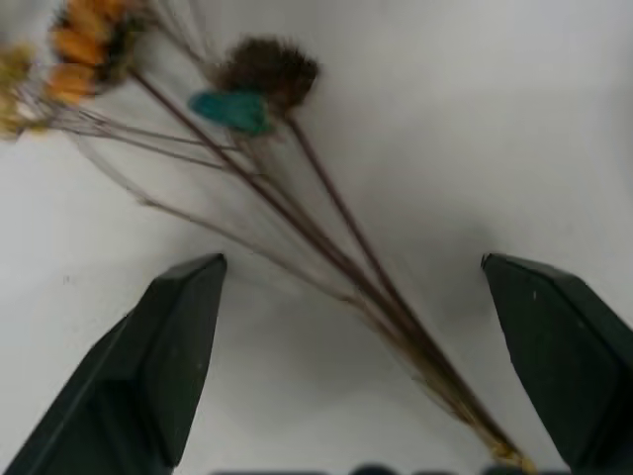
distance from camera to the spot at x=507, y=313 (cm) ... 9
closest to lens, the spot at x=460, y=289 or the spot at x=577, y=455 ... spot at x=577, y=455
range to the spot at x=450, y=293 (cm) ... 11
